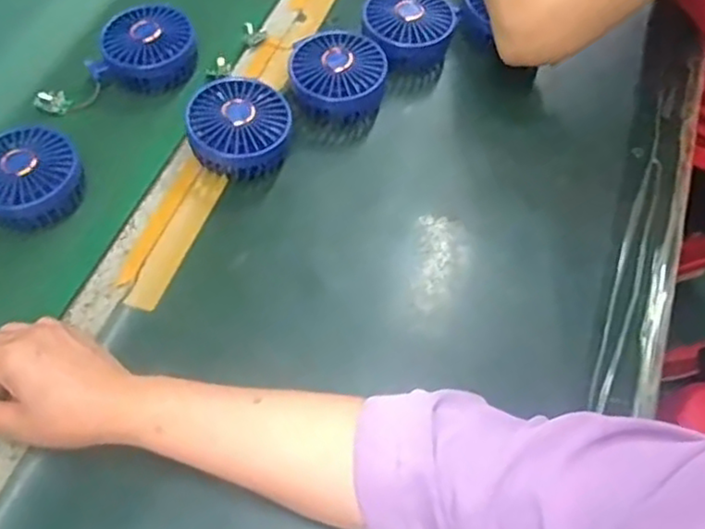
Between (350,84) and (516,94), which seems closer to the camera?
(350,84)

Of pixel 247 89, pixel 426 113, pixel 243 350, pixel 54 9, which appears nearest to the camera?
pixel 243 350

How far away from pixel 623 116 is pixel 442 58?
0.589 feet

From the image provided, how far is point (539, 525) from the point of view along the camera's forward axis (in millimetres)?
315

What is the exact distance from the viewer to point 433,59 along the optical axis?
0.669 metres

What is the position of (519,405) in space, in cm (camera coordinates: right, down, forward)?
(12.3, 10.4, 50.5)

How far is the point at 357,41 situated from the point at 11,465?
440 millimetres

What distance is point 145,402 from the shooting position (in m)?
0.428

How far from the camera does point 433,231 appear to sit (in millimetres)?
590

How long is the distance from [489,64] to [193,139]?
30.7 cm

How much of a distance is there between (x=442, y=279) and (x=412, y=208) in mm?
73

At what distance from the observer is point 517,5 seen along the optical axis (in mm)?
599

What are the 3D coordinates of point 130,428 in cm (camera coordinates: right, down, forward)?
(-13.6, 10.1, 42.0)

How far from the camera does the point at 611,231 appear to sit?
0.568 m

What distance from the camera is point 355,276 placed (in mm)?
568

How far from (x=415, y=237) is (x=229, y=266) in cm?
16.0

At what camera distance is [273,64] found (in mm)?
652

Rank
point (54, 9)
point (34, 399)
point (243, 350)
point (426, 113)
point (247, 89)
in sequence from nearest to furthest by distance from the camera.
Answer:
point (34, 399) → point (243, 350) → point (247, 89) → point (426, 113) → point (54, 9)

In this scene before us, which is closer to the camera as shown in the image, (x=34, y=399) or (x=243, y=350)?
(x=34, y=399)

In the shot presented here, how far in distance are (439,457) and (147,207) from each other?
331 mm

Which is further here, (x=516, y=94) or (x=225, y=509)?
(x=516, y=94)

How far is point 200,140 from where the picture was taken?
558mm

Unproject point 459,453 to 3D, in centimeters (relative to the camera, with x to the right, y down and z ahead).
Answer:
(6.0, 10.6, 38.3)
